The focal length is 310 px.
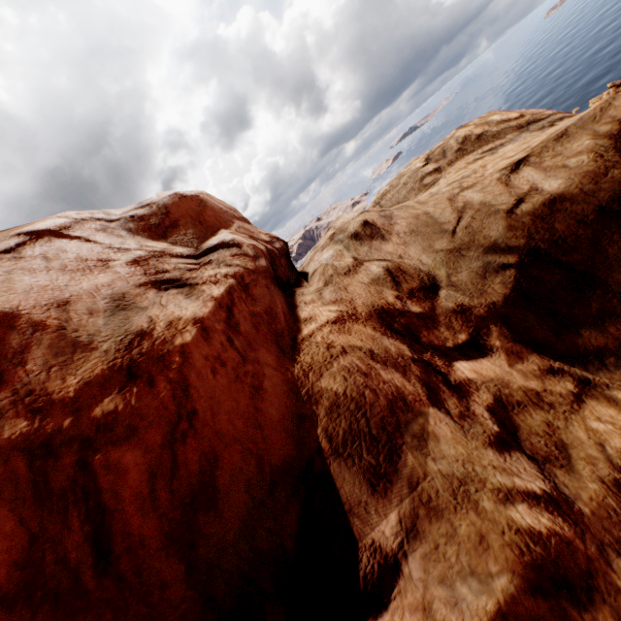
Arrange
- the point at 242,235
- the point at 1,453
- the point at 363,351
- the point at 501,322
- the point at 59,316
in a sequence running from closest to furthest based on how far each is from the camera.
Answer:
the point at 1,453 → the point at 59,316 → the point at 363,351 → the point at 501,322 → the point at 242,235

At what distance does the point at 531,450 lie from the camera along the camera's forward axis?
11.3ft

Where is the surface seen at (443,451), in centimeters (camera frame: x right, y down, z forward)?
(142, 150, 330)

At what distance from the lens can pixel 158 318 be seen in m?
3.74

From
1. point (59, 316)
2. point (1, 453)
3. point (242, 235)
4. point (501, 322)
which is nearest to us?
point (1, 453)

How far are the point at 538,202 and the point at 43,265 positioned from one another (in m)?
7.41

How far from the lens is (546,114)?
8.00m

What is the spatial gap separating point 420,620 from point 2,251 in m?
6.14

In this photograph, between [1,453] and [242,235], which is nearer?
[1,453]

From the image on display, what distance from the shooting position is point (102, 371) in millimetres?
3035

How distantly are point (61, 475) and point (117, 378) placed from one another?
87cm

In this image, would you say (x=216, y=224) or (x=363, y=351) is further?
(x=216, y=224)

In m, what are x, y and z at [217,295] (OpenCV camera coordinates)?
(-1.28, -0.21, 4.27)

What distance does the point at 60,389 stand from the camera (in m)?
2.82

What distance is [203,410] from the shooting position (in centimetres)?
319

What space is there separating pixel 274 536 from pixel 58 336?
9.91 ft

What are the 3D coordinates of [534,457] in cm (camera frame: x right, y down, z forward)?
(244, 160, 338)

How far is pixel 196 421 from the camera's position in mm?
3055

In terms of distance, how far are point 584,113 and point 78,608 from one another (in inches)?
379

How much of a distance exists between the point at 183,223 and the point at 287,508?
5527 millimetres

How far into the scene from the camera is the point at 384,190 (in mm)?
11477

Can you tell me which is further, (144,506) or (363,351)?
(363,351)

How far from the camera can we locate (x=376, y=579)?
2.66 meters
